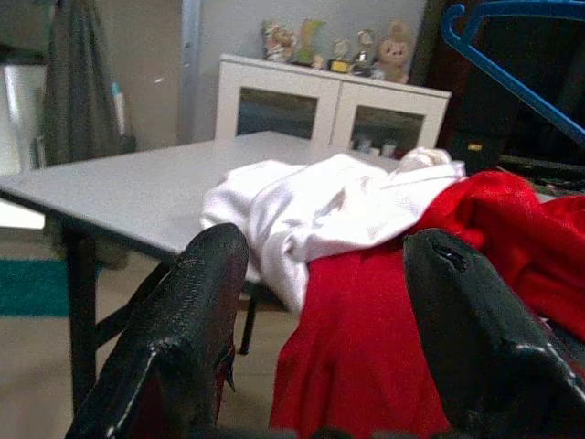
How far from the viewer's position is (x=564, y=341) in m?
0.23

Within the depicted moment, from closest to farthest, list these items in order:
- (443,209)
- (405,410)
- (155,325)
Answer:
(155,325) → (405,410) → (443,209)

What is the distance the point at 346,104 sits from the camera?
1209 mm

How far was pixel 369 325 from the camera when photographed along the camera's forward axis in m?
0.24

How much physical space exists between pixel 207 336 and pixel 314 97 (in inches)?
47.06

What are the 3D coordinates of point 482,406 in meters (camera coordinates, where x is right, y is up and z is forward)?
(0.032, -0.032, 0.063)

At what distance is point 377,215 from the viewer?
0.30 m

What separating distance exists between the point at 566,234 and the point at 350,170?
18.8cm

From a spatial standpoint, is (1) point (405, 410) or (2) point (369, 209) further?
(2) point (369, 209)

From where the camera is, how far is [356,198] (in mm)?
315

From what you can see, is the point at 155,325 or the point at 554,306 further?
the point at 554,306

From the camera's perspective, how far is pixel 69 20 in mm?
1208

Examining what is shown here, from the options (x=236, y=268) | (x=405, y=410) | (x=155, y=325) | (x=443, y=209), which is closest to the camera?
(x=155, y=325)

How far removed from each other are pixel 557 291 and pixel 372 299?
0.13 metres

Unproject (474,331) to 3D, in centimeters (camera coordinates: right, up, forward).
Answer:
(3.1, -2.0, 6.4)

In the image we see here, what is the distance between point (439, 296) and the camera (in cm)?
7.8

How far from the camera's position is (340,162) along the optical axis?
403mm

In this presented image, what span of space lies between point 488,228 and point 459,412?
24.9 cm

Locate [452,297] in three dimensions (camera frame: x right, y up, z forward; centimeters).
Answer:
(3.1, -1.5, 7.2)

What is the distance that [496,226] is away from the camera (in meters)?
0.28

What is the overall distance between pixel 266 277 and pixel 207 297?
19.4cm

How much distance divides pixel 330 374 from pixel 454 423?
181 millimetres
